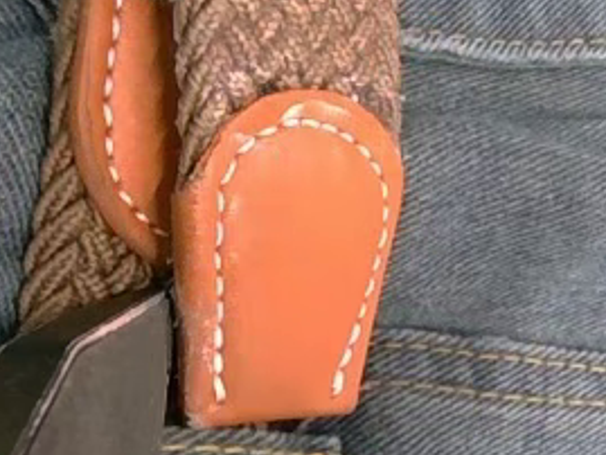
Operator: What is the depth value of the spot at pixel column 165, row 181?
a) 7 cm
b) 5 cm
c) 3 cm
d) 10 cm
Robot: d)
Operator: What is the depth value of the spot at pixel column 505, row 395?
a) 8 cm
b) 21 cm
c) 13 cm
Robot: c)
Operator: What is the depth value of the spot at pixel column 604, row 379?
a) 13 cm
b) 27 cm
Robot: a)
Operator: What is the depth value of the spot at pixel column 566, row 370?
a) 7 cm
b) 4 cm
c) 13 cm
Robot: c)
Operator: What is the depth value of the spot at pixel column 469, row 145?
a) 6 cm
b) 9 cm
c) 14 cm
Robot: c)
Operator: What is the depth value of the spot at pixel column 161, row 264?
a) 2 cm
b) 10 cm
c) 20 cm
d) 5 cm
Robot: b)
